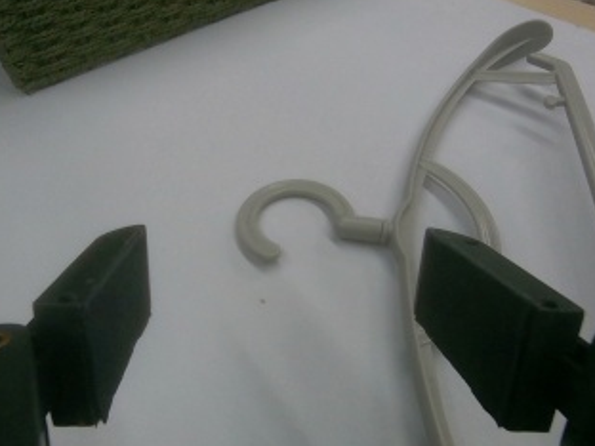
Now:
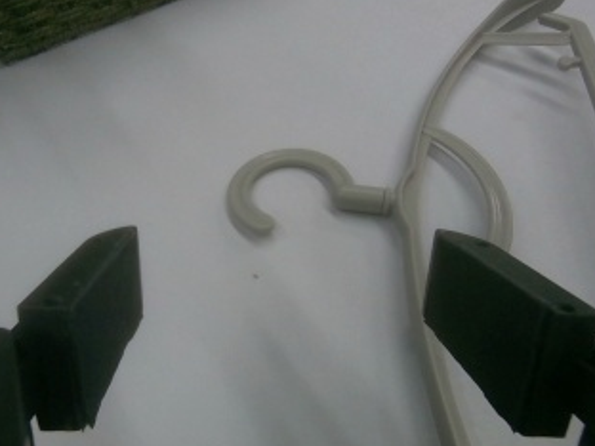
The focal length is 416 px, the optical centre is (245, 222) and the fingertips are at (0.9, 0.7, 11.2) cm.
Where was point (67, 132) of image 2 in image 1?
[84, 159]
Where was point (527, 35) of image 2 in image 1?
[516, 73]
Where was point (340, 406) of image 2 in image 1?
[339, 422]
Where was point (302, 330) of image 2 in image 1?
[305, 352]
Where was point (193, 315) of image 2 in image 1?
[202, 335]
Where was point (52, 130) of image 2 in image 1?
[70, 157]
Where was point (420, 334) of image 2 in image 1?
[415, 357]
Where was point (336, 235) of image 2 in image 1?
[338, 263]
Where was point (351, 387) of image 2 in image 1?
[350, 405]
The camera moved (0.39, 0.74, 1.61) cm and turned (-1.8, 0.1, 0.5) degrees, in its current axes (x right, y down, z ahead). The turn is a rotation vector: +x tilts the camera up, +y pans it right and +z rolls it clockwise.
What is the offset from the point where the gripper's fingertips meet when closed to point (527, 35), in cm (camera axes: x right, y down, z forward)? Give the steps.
Same point in image 1: (516, 73)
Lens distortion: small
Corrected for the turn = (516, 73) rotated by (1.8, -0.1, -0.5) degrees = (517, 56)
Disparity in y = 56 - 35 = 21 px
Pixels from centre = 56 - 222 = -166 px
Depth = (focal length * move down - pixels from centre * move ahead) / disparity = (416 * 0.74 - (-166) * 1.61) / 21 = (307.84 - (-267.26)) / 21 = 575.1 / 21 = 27.4 cm
Right of the camera ≈ 18.8 cm
Down from the camera ≈ -12.5 cm
From the fingertips = (right, down, depth) - fingertips = (18.8, -12.5, 27.4) - (0.9, 0.7, 11.2) = (17.9, -13.2, 16.2) cm
Between the fingers? no
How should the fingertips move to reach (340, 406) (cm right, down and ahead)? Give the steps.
Same point in image 1: (339, 422)
Lens distortion: small
Corrected for the turn = (339, 422) rotated by (1.8, -0.1, -0.5) degrees = (339, 405)
Disparity in x = 339 - 340 = -1 px, too small to triangulate
Depth ≈ 15.7 cm
Right of the camera = (x - centre x) * depth / focal length = (340 - 245) * 15.7 / 416 = 3.6 cm
Down from the camera = (y - centre y) * depth / focal length = (406 - 222) * 15.7 / 416 = 6.9 cm
From the fingertips = (right, down, depth) - fingertips = (3.6, 6.9, 15.7) - (0.9, 0.7, 11.2) = (2.7, 6.2, 4.5) cm
Between the fingers? no
